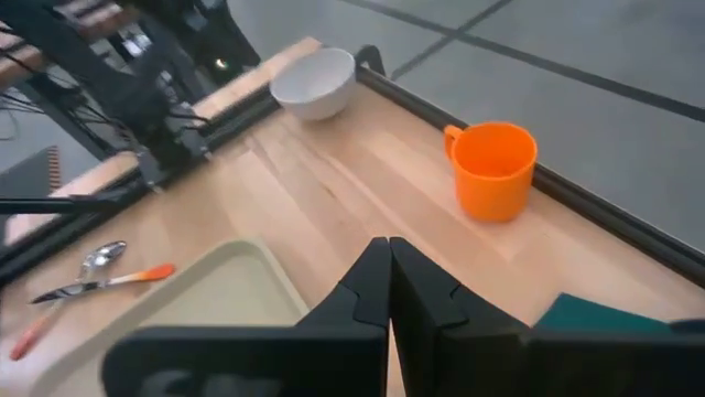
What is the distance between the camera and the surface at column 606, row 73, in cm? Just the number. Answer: 178.2
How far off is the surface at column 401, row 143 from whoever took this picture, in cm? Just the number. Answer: 55.9
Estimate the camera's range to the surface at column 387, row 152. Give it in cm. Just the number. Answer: 55.5
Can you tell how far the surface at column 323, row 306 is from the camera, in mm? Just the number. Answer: 65
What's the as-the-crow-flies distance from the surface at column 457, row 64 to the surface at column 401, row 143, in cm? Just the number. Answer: 182.9
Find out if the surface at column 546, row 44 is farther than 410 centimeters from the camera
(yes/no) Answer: no
